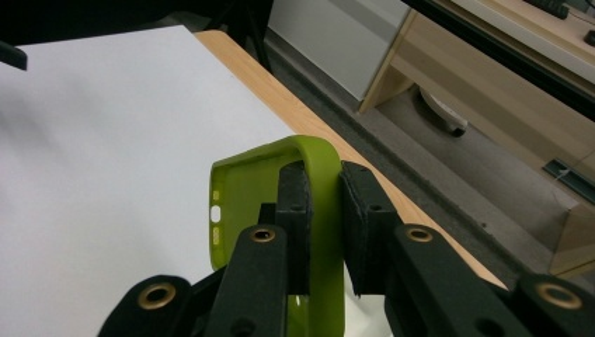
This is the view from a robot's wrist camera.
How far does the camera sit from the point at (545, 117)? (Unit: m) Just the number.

1.122

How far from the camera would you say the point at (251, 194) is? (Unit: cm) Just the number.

19.7

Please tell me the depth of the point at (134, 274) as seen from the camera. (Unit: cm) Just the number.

32.7

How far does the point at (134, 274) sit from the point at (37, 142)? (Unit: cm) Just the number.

23.1

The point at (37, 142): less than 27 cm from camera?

nope

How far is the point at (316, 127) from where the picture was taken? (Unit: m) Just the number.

0.594

